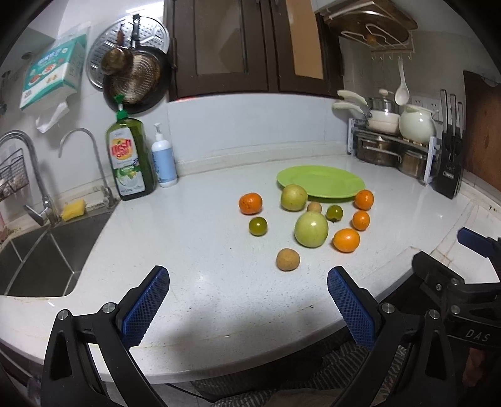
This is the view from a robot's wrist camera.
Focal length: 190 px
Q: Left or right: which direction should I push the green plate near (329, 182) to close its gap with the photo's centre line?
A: Left
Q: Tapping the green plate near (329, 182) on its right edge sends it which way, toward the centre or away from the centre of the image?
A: Toward the centre
